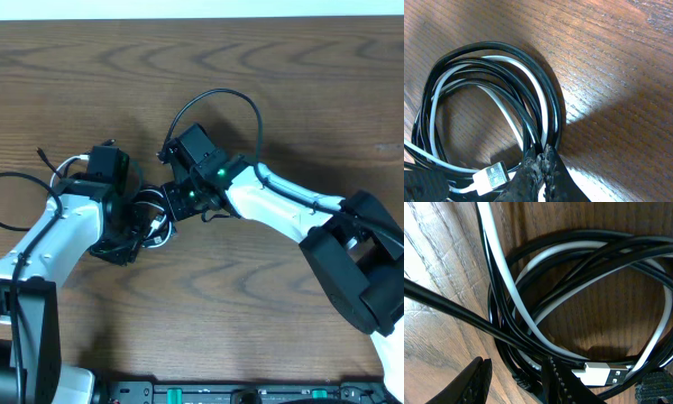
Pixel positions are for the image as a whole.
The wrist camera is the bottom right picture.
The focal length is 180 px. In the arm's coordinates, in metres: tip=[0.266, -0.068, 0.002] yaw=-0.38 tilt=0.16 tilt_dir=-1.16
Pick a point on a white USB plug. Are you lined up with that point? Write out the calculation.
White USB plug: at (600, 373)
Going straight down, the gripper lands at: (514, 353)
Error right in the picture ≈ 0.052 m
Error up in the picture ≈ -0.014 m
Picture right, in the arm's axes = (cos(yaw), sin(yaw)) = (cos(-0.38), sin(-0.38)) = (0.929, -0.371)
Picture up, in the arm's axes = (-sin(yaw), cos(yaw)) = (0.371, 0.929)
Move = error right × picture right + error up × picture up = 0.052 × (0.929, -0.371) + (-0.014) × (0.371, 0.929) = (0.043, -0.032) m
Goal = tip + move = (0.266, -0.068) + (0.043, -0.032) = (0.309, -0.100) m
Distance to move = √(0.043² + (-0.032)²) = 0.054 m
Lined up (within 0.02 m)? 0.054 ≥ 0.02, so no
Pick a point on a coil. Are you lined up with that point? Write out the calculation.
Coil: at (589, 264)
Going straight down, the gripper lands at: (514, 353)
Error right in the picture ≈ 0.033 m
Error up in the picture ≈ 0.053 m
Picture right, in the arm's axes = (cos(yaw), sin(yaw)) = (cos(-0.38), sin(-0.38)) = (0.929, -0.371)
Picture up, in the arm's axes = (-sin(yaw), cos(yaw)) = (0.371, 0.929)
Move = error right × picture right + error up × picture up = 0.033 × (0.929, -0.371) + 0.053 × (0.371, 0.929) = (0.050, 0.037) m
Goal = tip + move = (0.266, -0.068) + (0.050, 0.037) = (0.316, -0.031) m
Distance to move = √(0.050² + 0.037²) = 0.062 m
Lined up (within 0.02 m)? 0.062 ≥ 0.02, so no
